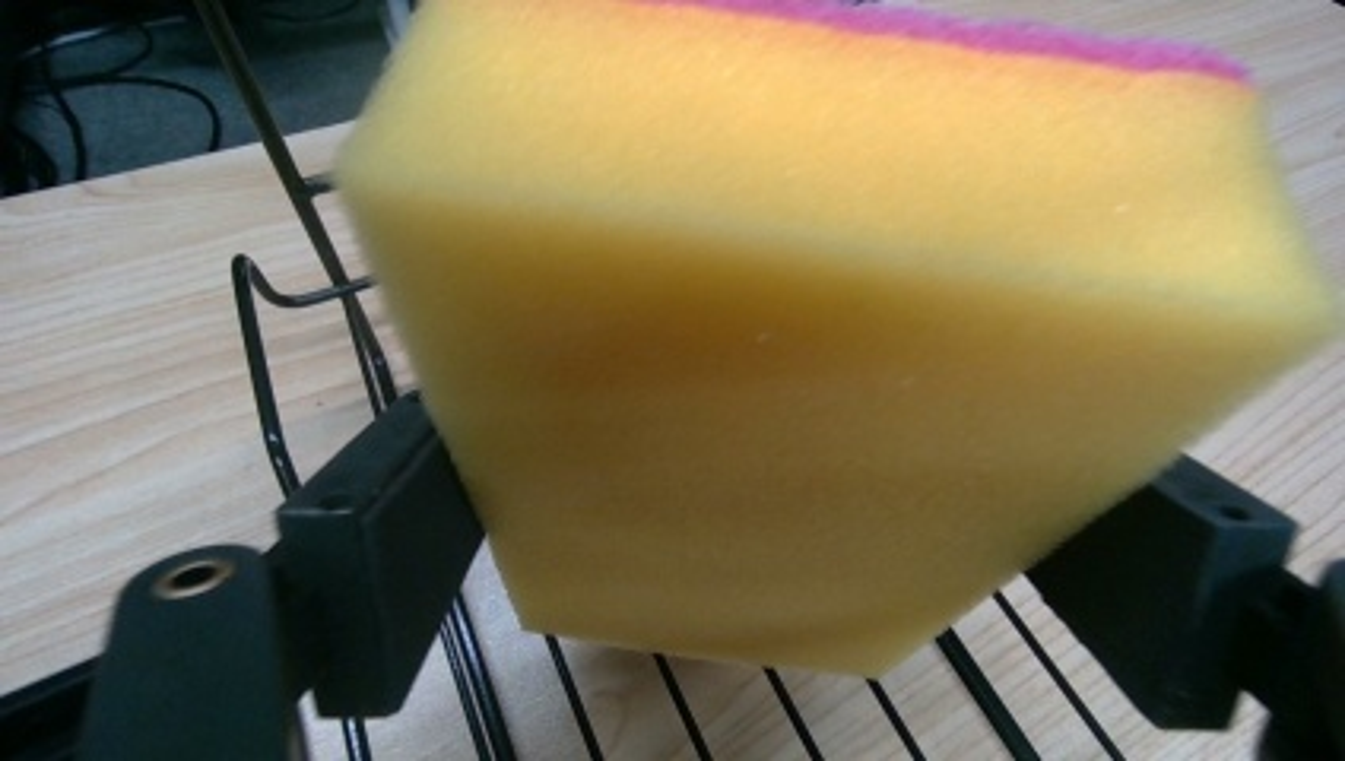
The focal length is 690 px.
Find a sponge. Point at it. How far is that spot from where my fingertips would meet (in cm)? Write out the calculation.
Where the fingertips would meet: at (731, 426), depth: about 11.4 cm
Sponge: at (842, 271), depth: about 3.9 cm
Ahead = object depth - fingertip depth = 3.9 - 11.4 = -7.5 cm
Right of the fingertips: about 0.0 cm
Down from the fingertips: about -1.4 cm
Distance = sqrt(ahead^2 + right^2 + down^2) = sqrt((-7.5)^2 + 0.0^2 + (-1.4)^2) = 7.6 cm
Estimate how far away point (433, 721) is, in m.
0.155
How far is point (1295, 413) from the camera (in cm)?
21.9
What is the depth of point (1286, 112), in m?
0.316
